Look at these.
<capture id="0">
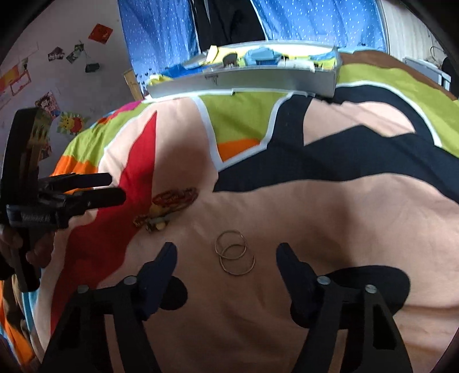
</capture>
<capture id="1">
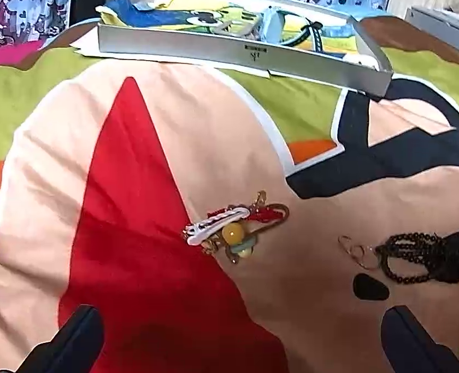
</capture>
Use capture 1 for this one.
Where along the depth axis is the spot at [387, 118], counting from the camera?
It's about 13.6 inches away.
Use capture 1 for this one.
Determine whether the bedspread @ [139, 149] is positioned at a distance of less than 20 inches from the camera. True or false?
true
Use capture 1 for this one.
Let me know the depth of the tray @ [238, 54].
13.8 inches, roughly.
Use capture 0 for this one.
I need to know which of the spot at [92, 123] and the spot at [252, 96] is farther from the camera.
The spot at [92, 123], it's more distant.
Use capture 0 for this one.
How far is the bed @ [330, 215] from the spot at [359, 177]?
It comes to 1.9 inches.
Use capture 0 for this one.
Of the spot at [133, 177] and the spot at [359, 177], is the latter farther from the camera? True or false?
false
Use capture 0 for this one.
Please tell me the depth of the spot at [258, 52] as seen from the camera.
About 8.0 inches.
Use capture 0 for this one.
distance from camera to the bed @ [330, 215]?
Depth: 5.2 inches.
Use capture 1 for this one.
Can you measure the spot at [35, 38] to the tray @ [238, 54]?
Estimated: 36.8 inches.
